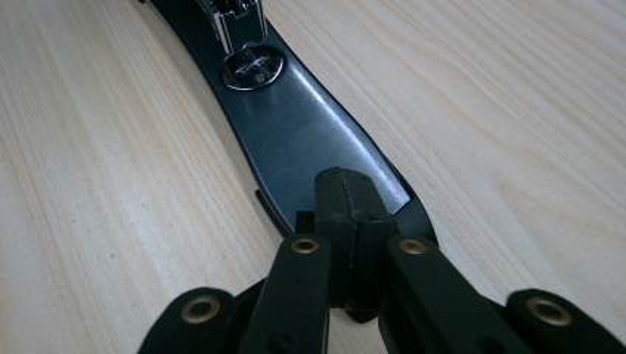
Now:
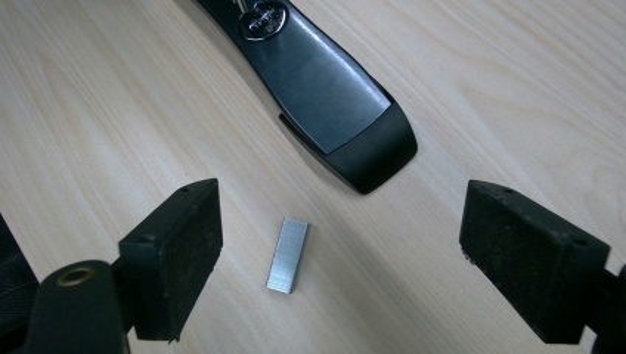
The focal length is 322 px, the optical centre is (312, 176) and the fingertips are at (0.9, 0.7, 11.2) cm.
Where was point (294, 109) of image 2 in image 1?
[277, 190]
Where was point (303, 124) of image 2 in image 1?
[286, 212]
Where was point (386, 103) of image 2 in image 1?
[403, 198]
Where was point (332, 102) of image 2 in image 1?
[330, 186]
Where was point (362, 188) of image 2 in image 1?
[356, 316]
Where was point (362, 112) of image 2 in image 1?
[370, 205]
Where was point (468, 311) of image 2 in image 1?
out of view
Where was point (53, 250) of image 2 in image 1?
out of view
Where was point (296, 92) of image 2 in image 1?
[282, 165]
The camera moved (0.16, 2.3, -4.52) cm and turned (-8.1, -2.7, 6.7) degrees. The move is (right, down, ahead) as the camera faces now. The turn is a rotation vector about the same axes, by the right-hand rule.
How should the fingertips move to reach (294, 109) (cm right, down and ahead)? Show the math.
In image 1: (277, 190)
Lens distortion: small
Without the rotation = (277, 190) rotated by (8.1, 2.7, -6.7) degrees = (291, 148)
Parallax in y = 148 - 109 = 39 px
Pixels from centre = 148 - 176 = -28 px
Depth = (focal length × move down - pixels from centre × move ahead) / parallax = (322 × 2.3 - (-28) × (-4.52)) / 39 = (740.6 - 126.56) / 39 = 614.04 / 39 = 15.7 cm
Right of the camera = (x - centre x) × depth / focal length = (294 - 312) × 15.7 / 322 = -0.9 cm
Down from the camera = (y - centre y) × depth / focal length = (109 - 176) × 15.7 / 322 = -3.3 cm
Offset = (right, down, depth) - fingertips = (-0.9, -3.3, 15.7) - (0.9, 0.7, 11.2) = (-1.8, -4.0, 4.5) cm
Would the fingertips close on that exact spot? no
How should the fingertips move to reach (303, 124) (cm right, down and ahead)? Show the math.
In image 1: (286, 212)
Lens distortion: small
Without the rotation = (286, 212) rotated by (8.1, 2.7, -6.7) degrees = (303, 168)
Parallax in y = 168 - 124 = 44 px
Pixels from centre = 168 - 176 = -8 px
Depth = (focal length × move down - pixels from centre × move ahead) / parallax = (322 × 2.3 - (-8) × (-4.52)) / 44 = (740.6 - 36.16) / 44 = 704.44 / 44 = 16.0 cm
Right of the camera = (x - centre x) × depth / focal length = (303 - 312) × 16.0 / 322 = -0.4 cm
Down from the camera = (y - centre y) × depth / focal length = (124 - 176) × 16.0 / 322 = -2.6 cm
Offset = (right, down, depth) - fingertips = (-0.4, -2.6, 16.0) - (0.9, 0.7, 11.2) = (-1.3, -3.3, 4.8) cm
Would the fingertips close on that exact spot? no
